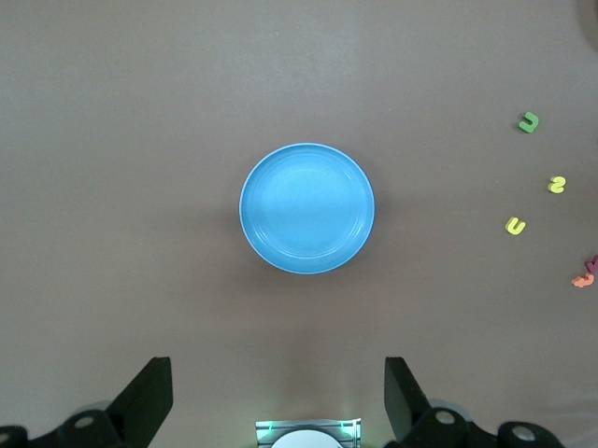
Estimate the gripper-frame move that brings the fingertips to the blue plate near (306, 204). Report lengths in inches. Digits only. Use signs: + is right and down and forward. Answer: (+0.6, -2.5, +15.3)
